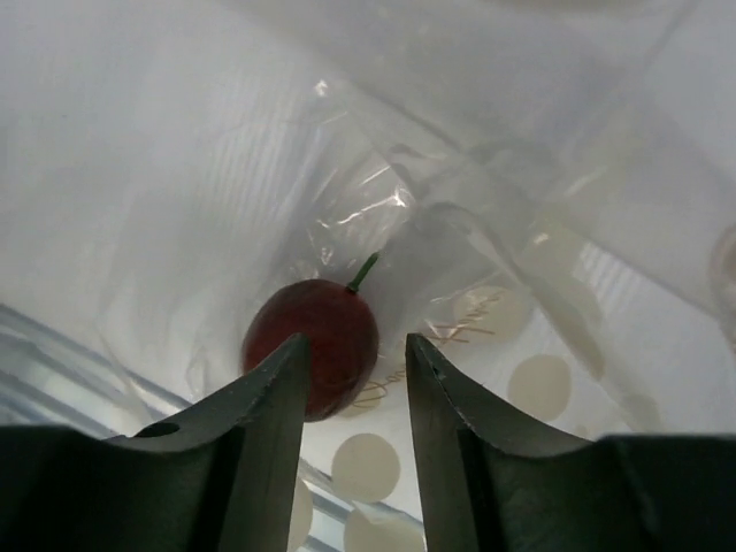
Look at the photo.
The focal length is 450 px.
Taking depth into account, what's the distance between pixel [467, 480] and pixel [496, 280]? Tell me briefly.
The straight-line distance between pixel [467, 480] and pixel [496, 280] is 0.148 m.
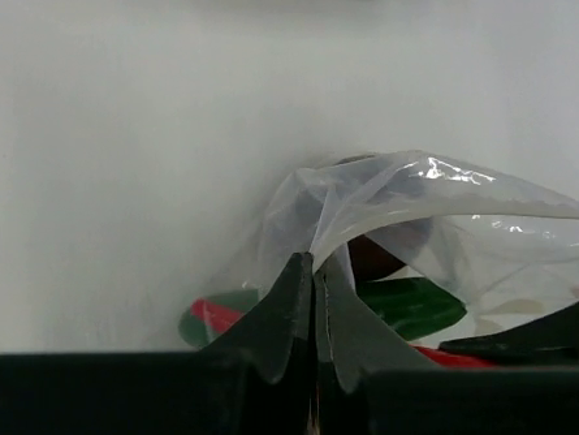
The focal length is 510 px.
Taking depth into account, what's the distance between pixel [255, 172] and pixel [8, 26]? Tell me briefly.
The straight-line distance between pixel [255, 172] and pixel [8, 26] is 0.167 m.
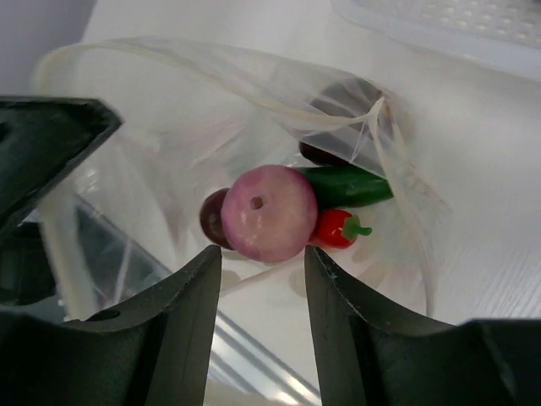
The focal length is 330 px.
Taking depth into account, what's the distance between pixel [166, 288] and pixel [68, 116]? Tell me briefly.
The straight-line distance between pixel [166, 288] and pixel [68, 116] is 0.076 m.
